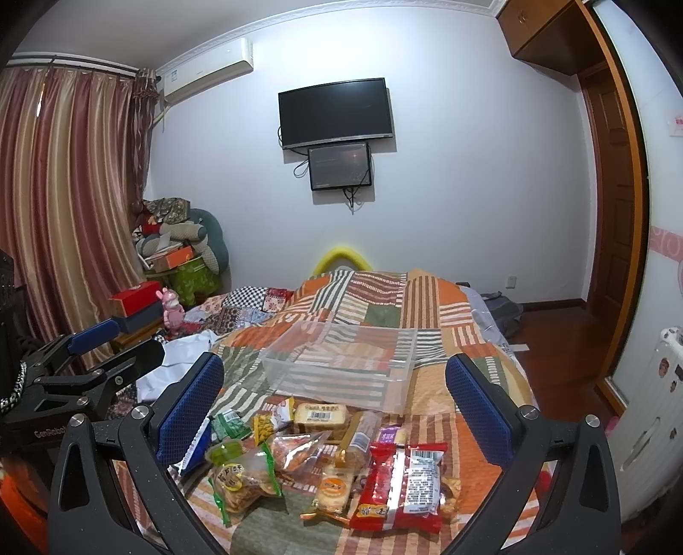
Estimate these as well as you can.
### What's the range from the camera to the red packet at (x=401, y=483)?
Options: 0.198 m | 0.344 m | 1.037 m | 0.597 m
0.198 m

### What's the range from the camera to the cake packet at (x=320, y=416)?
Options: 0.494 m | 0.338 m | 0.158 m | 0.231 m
0.338 m

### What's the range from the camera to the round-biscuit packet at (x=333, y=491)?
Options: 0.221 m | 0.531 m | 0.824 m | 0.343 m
0.221 m

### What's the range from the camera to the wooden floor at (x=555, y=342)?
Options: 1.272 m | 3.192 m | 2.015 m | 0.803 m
1.272 m

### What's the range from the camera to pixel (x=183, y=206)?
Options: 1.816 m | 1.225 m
1.816 m

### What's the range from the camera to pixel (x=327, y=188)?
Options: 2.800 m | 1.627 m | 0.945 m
1.627 m

